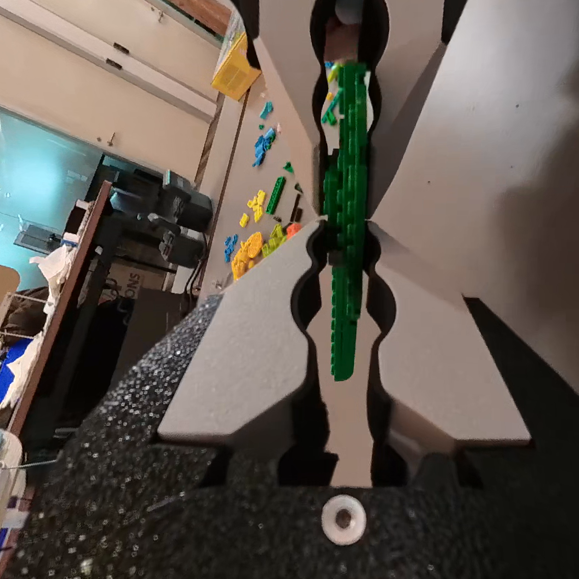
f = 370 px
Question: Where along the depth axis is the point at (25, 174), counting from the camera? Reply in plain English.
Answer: The z-distance from the camera to the point at (25, 174) is 378.6 cm.

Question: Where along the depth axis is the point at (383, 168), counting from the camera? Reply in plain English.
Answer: The z-distance from the camera to the point at (383, 168) is 12.5 cm.

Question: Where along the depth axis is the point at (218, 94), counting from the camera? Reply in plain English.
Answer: The z-distance from the camera to the point at (218, 94) is 482.9 cm.

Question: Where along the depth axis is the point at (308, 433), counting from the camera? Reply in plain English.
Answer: The z-distance from the camera to the point at (308, 433) is 26.8 cm.

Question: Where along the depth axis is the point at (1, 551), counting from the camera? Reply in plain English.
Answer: The z-distance from the camera to the point at (1, 551) is 117.9 cm.

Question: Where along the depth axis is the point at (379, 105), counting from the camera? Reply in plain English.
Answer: The z-distance from the camera to the point at (379, 105) is 12.1 cm.

